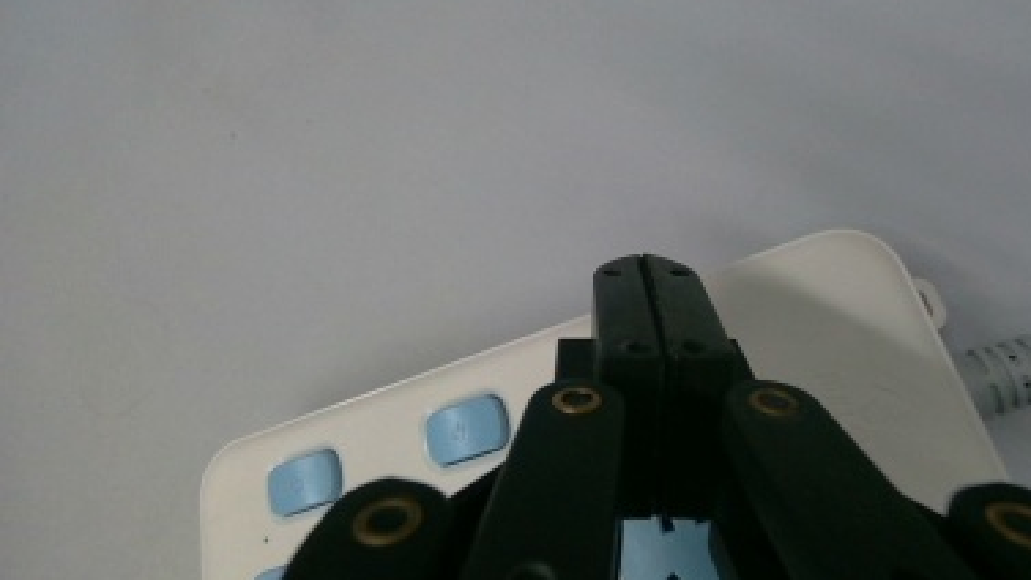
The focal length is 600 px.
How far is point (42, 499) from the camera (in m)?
0.196
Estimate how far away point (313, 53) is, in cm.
20.8
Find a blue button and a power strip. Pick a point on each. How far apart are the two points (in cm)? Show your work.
Blue button: at (469, 425), depth: about 12.2 cm
Power strip: at (824, 313), depth: about 10.7 cm
Gap in the image plane: about 7.1 cm
Depth gap = 12.2 - 10.7 = 1.5 cm
Distance = sqrt(gap in the image plane^2 + depth gap^2) = sqrt(7.1^2 + 1.5^2) = 7.3 cm
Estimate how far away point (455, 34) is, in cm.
18.9
